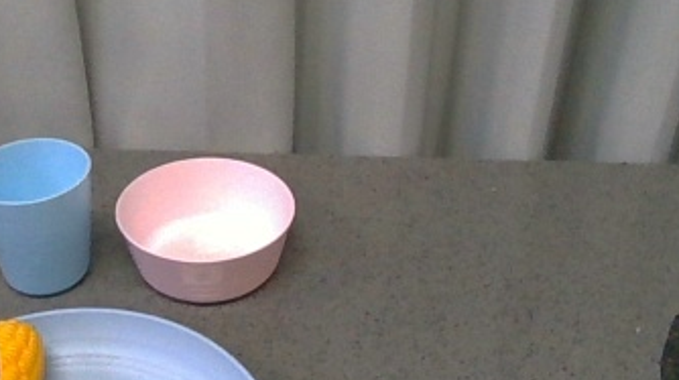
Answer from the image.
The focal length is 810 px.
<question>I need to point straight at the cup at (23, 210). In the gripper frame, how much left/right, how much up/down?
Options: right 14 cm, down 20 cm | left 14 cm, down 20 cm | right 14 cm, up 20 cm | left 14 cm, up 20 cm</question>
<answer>left 14 cm, down 20 cm</answer>
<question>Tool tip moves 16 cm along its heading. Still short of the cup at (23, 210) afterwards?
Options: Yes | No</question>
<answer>Yes</answer>
